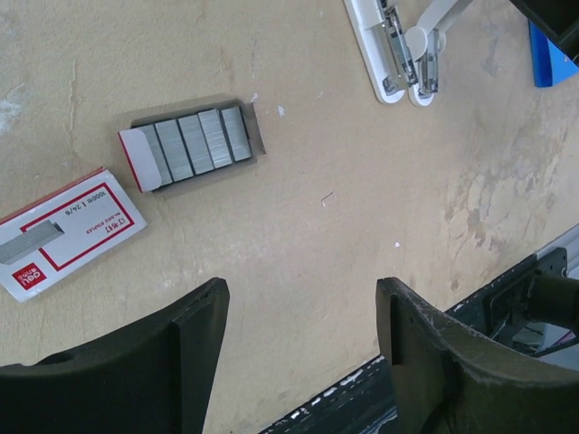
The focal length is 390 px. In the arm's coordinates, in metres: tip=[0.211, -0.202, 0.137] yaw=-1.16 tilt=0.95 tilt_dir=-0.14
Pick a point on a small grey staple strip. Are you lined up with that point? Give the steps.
Small grey staple strip: pixel (29, 241)
Spot straight below the gripper: (197, 247)
Error right in the image ≈ -0.087 m
Error up in the image ≈ 0.012 m
Image right, in the arm's axes = (cos(yaw), sin(yaw)) = (cos(-1.16), sin(-1.16)) = (0.399, -0.917)
Image up, in the arm's axes = (-sin(yaw), cos(yaw)) = (0.917, 0.399)
Move = error right · image right + error up · image up = -0.087 · (0.399, -0.917) + 0.012 · (0.917, 0.399) = (-0.024, 0.085) m
Target = tip + move = (0.211, -0.202) + (-0.024, 0.085) = (0.187, -0.117) m
Length of the move = √((-0.024)² + 0.085²) = 0.088 m
Lined up (within 0.02 m)? 0.088 ≥ 0.02, so no
